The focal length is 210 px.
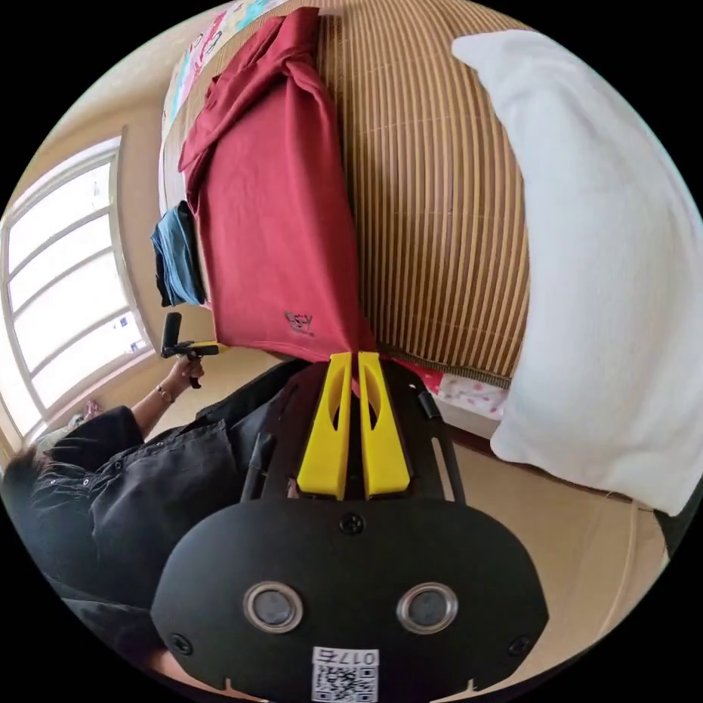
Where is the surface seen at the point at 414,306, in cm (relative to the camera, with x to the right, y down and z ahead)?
(5.6, -4.0, 18.1)

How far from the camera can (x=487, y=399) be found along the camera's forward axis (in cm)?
17.5

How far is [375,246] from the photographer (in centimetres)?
17.8

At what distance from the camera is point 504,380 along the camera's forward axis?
0.520 ft

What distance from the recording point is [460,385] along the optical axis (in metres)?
0.18

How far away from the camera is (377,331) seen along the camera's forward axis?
21.9 cm

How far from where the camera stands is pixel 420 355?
19.6cm

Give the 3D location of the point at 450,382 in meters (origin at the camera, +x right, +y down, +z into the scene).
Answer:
(0.094, 0.029, 0.189)

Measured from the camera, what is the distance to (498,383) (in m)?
0.16

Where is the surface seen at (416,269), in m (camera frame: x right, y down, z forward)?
(0.053, -0.067, 0.164)

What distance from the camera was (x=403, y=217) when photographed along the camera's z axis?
0.494ft

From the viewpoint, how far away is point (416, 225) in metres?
0.15
